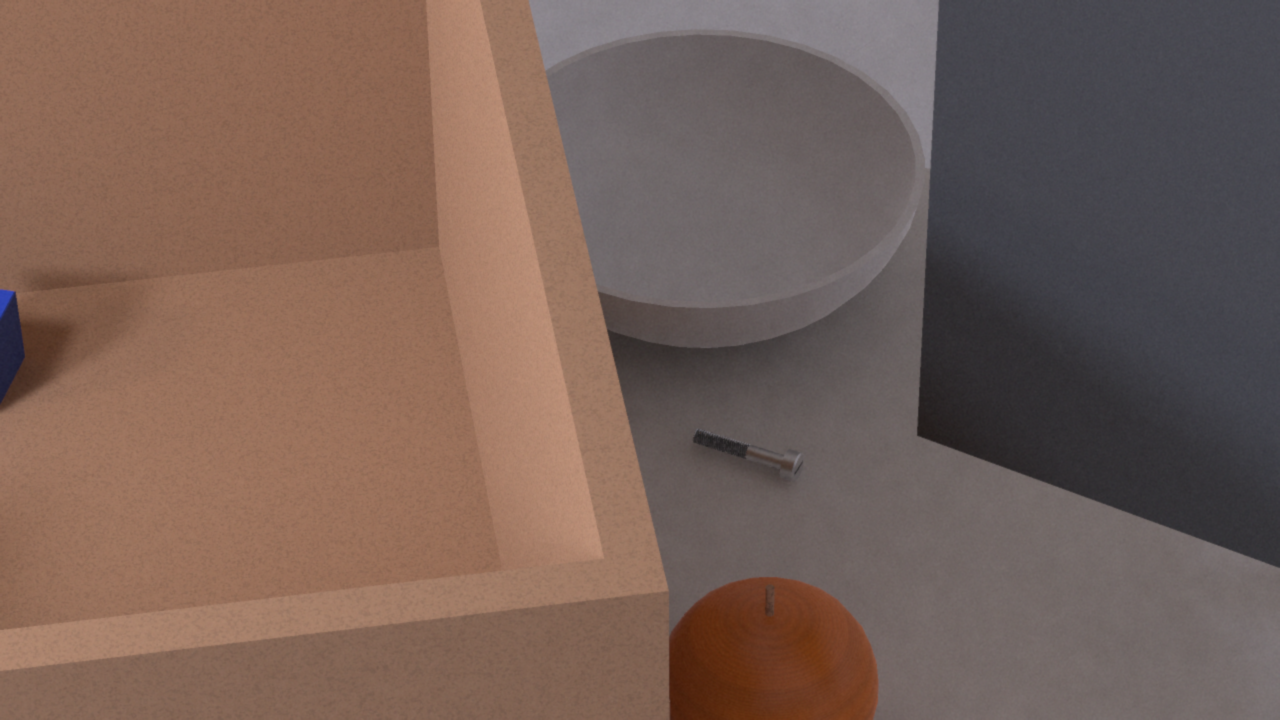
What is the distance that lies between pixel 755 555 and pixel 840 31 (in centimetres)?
142.8

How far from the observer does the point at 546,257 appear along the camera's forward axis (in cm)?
100.0

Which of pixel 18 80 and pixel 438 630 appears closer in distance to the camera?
pixel 438 630

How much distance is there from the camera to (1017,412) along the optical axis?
3.589 ft

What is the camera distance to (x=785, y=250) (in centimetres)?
133.7

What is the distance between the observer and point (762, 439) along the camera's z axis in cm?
127.4

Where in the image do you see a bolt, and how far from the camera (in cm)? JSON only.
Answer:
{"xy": [754, 453], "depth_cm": 126.0}

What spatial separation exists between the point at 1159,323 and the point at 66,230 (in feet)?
1.362

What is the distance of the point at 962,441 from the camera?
1111 mm

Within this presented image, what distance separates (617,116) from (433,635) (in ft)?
1.555

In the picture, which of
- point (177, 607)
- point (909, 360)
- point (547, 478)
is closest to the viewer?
point (547, 478)

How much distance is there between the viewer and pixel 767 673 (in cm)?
112.5

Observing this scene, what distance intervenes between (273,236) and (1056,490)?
27.1 cm

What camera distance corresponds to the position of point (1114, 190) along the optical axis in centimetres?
102.9

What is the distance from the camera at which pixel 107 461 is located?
4.149 ft

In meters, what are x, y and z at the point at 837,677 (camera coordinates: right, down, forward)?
(0.055, 0.088, 1.130)

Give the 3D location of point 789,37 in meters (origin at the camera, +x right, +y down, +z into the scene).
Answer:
(0.097, -0.209, 2.630)

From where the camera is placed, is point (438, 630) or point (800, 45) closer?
point (438, 630)
